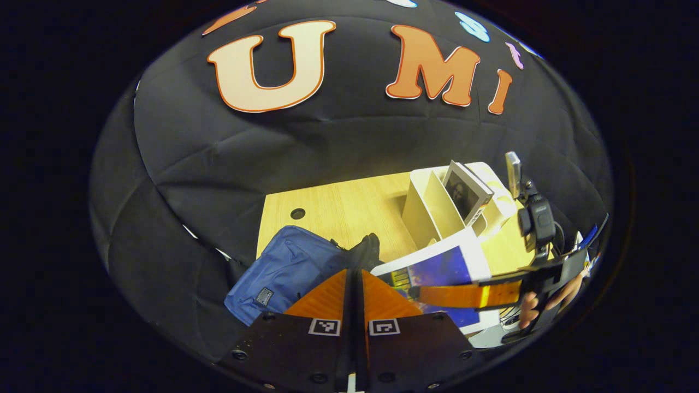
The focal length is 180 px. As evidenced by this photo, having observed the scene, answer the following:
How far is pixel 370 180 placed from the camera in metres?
0.68

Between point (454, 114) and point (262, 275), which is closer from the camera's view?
point (262, 275)

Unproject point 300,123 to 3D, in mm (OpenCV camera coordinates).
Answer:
(-130, -228, 414)

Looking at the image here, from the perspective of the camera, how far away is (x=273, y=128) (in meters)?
0.40

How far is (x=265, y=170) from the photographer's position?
0.52m

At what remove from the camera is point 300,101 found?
0.35m

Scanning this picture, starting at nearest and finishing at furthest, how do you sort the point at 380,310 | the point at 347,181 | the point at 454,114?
the point at 380,310
the point at 454,114
the point at 347,181

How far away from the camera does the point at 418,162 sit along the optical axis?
0.64m

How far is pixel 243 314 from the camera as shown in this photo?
0.22 m

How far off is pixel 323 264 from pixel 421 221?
0.895 ft

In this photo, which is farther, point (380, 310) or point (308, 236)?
point (308, 236)

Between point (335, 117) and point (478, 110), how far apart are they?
0.56 m

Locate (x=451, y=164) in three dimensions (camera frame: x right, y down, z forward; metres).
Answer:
(0.280, -0.105, 0.408)

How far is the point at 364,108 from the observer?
0.41 meters

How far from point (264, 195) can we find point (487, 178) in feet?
2.67

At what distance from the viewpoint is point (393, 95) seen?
0.39m

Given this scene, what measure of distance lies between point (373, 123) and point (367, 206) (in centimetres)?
31.0

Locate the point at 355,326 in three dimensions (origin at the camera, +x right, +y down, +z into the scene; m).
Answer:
(0.004, 0.074, 0.065)

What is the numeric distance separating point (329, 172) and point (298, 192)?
156 millimetres

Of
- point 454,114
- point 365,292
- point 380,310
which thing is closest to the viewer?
point 380,310

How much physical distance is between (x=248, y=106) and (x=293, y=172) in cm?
29.5

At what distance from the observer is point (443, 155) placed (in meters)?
0.63

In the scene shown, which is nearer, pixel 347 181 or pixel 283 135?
pixel 283 135
